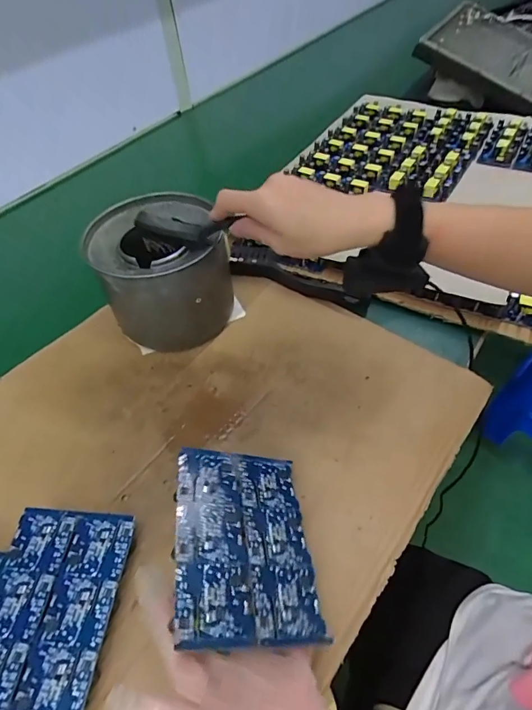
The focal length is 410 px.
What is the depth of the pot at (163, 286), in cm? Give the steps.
Edge pixels: (157, 193), (157, 352)
Physical span ≈ 17.3 cm
Apparent span = 352 − 193 = 159 px
Distance from the camera = focal length × physical span / apparent span = 410 × 17.3 / 159 = 44.6 cm
